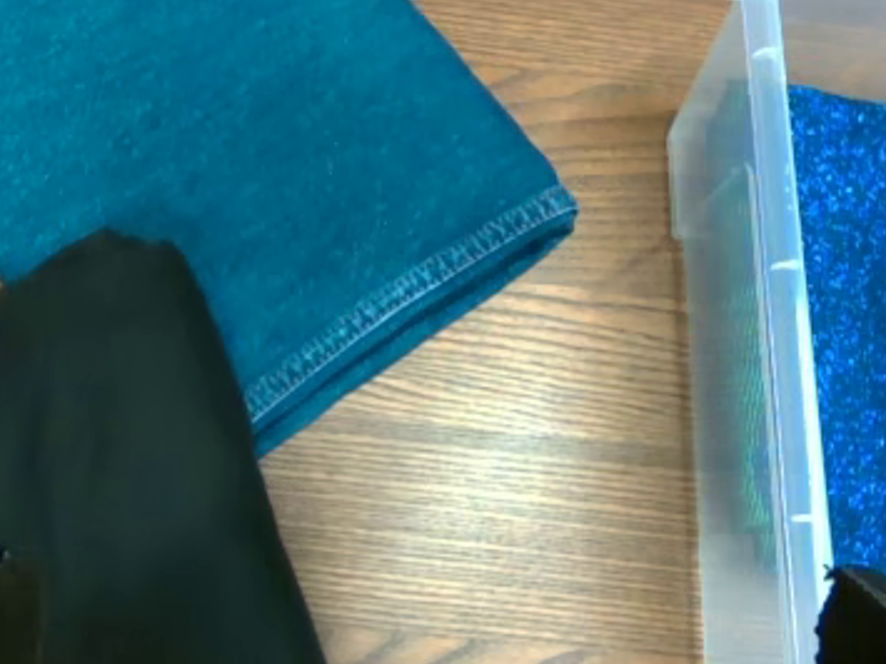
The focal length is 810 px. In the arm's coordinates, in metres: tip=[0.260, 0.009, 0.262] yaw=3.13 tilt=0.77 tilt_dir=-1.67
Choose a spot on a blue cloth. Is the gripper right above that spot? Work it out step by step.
Blue cloth: pixel (138, 51)
Going straight down, the gripper lands at: (370, 571)
Error right in the picture ≈ -0.112 m
Error up in the picture ≈ 0.218 m
Picture right, in the arm's axes = (cos(yaw), sin(yaw)) = (cos(3.13), sin(3.13)) = (-1.000, 0.012)
Picture up, in the arm's axes = (-sin(yaw), cos(yaw)) = (-0.012, -1.000)
Move = error right * picture right + error up * picture up = -0.112 * (-1.000, 0.012) + 0.218 * (-0.012, -1.000) = (0.109, -0.219) m
Goal = tip + move = (0.260, 0.009) + (0.109, -0.219) = (0.369, -0.210) m
Length of the move = sqrt(0.109^2 + (-0.219)^2) = 0.245 m
Lined up (within 0.02 m)? 0.245 >= 0.02, so no
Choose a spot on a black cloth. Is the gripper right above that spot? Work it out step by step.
Black cloth: pixel (56, 395)
Going straight down, the gripper lands at: (370, 571)
Error right in the picture ≈ -0.117 m
Error up in the picture ≈ 0.060 m
Picture right, in the arm's axes = (cos(yaw), sin(yaw)) = (cos(3.13), sin(3.13)) = (-1.000, 0.012)
Picture up, in the arm's axes = (-sin(yaw), cos(yaw)) = (-0.012, -1.000)
Move = error right * picture right + error up * picture up = -0.117 * (-1.000, 0.012) + 0.060 * (-0.012, -1.000) = (0.116, -0.061) m
Goal = tip + move = (0.260, 0.009) + (0.116, -0.061) = (0.376, -0.052) m
Length of the move = sqrt(0.116^2 + (-0.061)^2) = 0.131 m
Lined up (within 0.02 m)? 0.131 >= 0.02, so no
